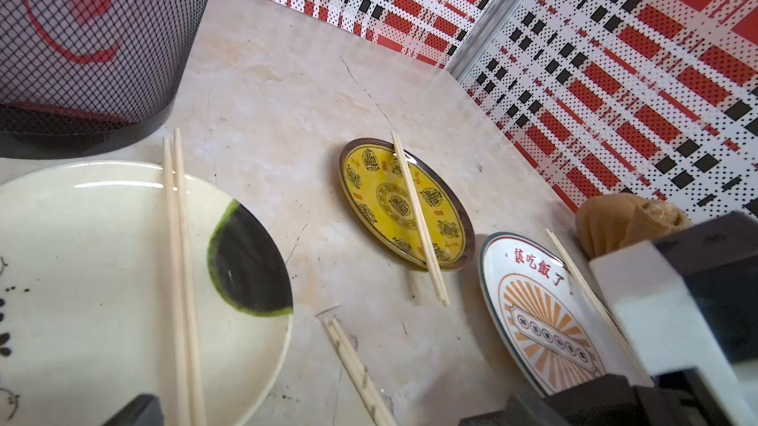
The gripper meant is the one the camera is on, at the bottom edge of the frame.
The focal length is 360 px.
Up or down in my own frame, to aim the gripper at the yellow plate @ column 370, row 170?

Down

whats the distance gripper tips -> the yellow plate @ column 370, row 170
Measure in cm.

28.3 cm

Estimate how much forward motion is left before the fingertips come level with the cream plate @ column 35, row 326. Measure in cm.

4.9 cm

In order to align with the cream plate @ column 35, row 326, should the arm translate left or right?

Left

